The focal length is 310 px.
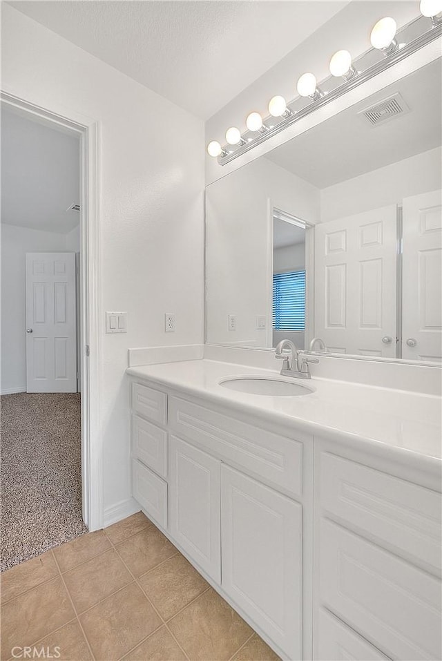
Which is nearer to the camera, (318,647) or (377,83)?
(318,647)

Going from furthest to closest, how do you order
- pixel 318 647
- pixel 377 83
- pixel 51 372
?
pixel 51 372 > pixel 377 83 > pixel 318 647

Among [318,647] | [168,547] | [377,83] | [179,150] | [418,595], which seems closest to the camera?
[418,595]

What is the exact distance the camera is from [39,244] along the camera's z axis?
15.2 ft

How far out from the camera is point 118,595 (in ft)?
3.99

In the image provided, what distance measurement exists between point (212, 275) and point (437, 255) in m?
1.25

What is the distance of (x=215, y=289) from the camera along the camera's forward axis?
202 cm

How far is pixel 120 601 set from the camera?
119cm

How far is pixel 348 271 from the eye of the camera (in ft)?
4.42

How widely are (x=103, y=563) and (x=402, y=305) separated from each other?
1660 millimetres

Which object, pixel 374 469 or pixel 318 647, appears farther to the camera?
pixel 318 647

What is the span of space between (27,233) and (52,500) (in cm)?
404

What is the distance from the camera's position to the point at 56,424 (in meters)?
3.12

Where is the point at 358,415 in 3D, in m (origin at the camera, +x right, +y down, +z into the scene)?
(0.38, 0.24, 0.86)

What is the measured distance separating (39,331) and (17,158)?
2506 millimetres

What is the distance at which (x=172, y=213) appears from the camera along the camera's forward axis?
188 cm

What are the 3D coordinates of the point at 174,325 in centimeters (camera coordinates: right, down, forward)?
(-29, -3, 190)

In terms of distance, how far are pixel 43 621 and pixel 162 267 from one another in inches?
63.5

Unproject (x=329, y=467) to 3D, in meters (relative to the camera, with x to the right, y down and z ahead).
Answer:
(0.27, 0.35, 0.79)

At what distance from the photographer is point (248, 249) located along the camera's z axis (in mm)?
1853

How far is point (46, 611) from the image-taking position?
44.9 inches

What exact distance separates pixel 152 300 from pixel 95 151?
2.59ft

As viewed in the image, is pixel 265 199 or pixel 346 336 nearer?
pixel 346 336
